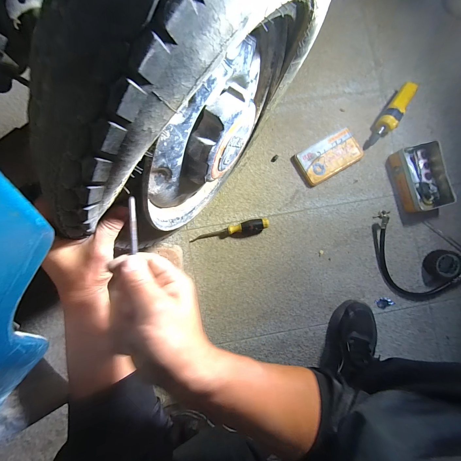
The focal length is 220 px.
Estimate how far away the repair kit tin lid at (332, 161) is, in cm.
57.9
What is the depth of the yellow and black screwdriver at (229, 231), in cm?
55.5
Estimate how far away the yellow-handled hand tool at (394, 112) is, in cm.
57.6
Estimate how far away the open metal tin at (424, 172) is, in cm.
56.6
